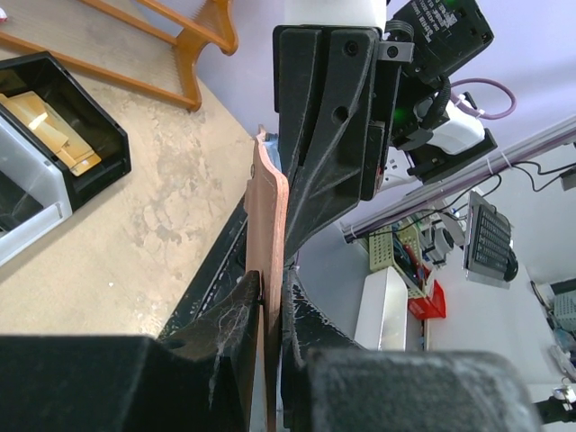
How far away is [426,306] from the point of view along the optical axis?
3149 millimetres

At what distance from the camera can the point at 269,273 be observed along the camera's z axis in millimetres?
117

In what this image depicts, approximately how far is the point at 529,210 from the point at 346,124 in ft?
9.471

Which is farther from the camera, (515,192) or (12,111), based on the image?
(515,192)

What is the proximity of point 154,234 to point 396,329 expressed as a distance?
650 mm

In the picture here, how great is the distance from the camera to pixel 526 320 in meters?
2.654

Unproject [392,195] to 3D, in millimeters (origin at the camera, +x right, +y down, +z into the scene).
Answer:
(274, -64, 957)

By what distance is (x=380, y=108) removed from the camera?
0.215 metres

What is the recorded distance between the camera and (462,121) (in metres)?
0.430

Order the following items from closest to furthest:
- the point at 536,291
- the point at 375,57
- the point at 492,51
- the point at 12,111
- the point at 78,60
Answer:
the point at 375,57 < the point at 12,111 < the point at 78,60 < the point at 492,51 < the point at 536,291

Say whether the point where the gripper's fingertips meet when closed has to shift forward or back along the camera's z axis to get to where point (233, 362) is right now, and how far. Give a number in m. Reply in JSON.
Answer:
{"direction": "back", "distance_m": 0.099}

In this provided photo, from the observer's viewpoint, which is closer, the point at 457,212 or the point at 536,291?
the point at 457,212

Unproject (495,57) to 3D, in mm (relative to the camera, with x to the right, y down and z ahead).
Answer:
(405, -323, 691)

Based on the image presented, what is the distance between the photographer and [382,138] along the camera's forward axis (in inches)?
8.33

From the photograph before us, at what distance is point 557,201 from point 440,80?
2750 millimetres

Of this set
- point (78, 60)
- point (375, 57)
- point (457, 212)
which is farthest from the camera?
point (457, 212)

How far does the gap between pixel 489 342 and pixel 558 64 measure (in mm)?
2618

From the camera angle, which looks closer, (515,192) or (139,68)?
(139,68)

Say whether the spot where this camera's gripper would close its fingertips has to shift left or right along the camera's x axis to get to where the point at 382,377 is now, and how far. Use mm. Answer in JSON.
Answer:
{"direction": "right", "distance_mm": 16}

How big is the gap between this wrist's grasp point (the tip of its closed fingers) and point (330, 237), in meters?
0.834

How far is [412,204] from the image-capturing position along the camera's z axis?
3.048ft

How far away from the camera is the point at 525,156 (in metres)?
0.771

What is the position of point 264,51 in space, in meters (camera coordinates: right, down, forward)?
(-0.065, -0.381, 0.795)

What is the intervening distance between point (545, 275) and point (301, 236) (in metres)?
3.429

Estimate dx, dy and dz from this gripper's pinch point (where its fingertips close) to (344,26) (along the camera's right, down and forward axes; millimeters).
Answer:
(35, -126, 34)

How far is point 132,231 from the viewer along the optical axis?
0.534 m

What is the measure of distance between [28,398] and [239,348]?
0.043 metres
